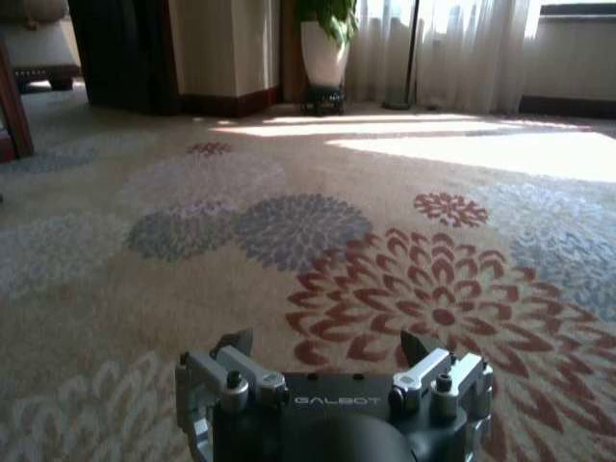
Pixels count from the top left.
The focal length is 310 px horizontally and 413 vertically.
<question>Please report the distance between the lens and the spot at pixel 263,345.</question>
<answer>approx. 502 millimeters</answer>
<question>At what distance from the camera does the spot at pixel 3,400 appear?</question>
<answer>approx. 421 millimeters</answer>
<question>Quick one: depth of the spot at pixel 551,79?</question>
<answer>approx. 2146 millimeters</answer>
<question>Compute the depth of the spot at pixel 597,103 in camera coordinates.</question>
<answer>approx. 2092 millimeters</answer>
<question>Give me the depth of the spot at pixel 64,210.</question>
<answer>approx. 879 millimeters</answer>
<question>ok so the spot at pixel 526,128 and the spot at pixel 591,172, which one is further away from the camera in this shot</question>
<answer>the spot at pixel 526,128</answer>
